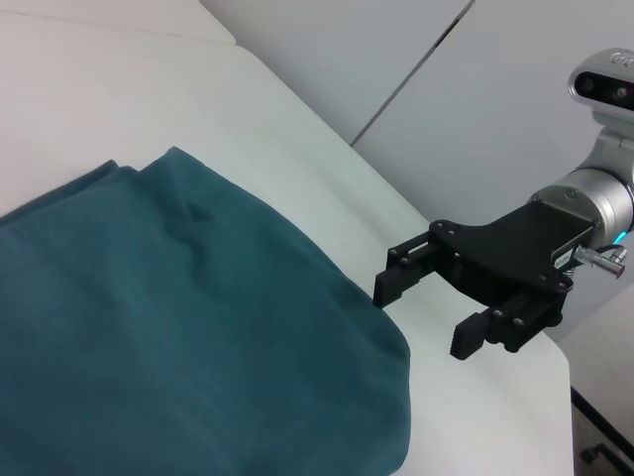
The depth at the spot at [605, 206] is 14.7 inches.
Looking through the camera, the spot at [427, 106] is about 30.4 inches away.
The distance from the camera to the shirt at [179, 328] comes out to 12.3 inches.
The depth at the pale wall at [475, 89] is 29.4 inches.
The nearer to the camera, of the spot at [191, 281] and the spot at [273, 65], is the spot at [191, 281].
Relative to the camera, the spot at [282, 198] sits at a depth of 21.4 inches.
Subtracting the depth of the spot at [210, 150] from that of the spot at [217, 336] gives -7.7 inches.
